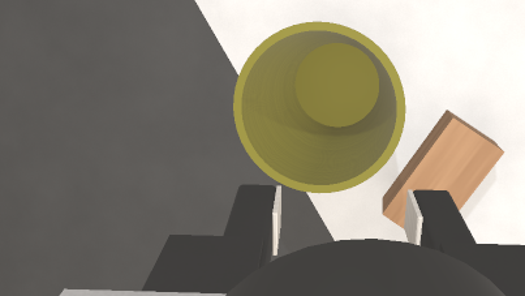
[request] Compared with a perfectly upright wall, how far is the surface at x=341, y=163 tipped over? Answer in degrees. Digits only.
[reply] 5
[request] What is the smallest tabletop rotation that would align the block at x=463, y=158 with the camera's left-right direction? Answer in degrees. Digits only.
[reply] 58
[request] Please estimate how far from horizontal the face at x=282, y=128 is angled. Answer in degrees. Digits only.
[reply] 85
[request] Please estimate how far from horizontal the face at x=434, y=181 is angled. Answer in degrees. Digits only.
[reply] 0
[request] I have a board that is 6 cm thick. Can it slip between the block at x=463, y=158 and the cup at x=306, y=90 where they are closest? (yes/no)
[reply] No
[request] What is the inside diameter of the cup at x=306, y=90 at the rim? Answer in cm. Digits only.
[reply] 7
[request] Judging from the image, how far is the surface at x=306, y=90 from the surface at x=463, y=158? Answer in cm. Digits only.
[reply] 10
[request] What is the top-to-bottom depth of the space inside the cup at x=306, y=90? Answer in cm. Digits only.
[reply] 9
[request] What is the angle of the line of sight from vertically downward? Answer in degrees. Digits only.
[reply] 19
